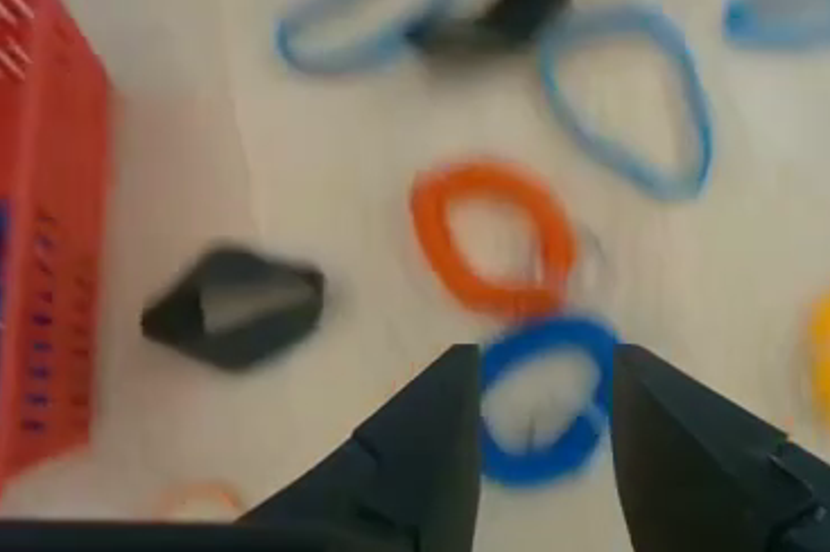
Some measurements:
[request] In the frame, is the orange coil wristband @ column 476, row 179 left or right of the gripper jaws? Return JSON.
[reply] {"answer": "left"}
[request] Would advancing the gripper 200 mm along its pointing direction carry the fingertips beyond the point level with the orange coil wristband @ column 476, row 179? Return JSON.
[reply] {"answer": true}
